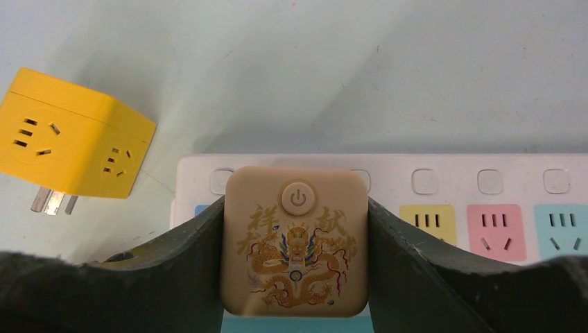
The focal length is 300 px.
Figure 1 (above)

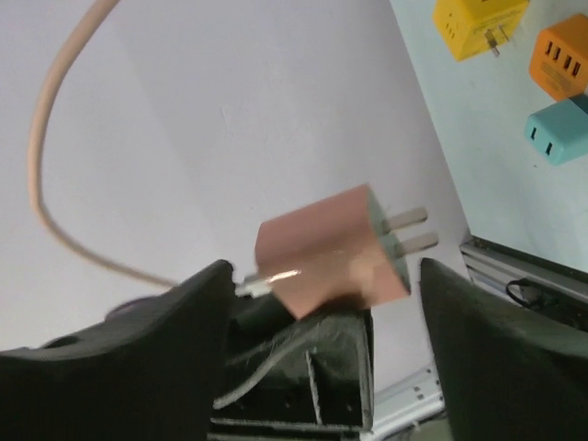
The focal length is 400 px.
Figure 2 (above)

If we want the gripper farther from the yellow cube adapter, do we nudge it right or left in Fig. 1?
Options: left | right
right
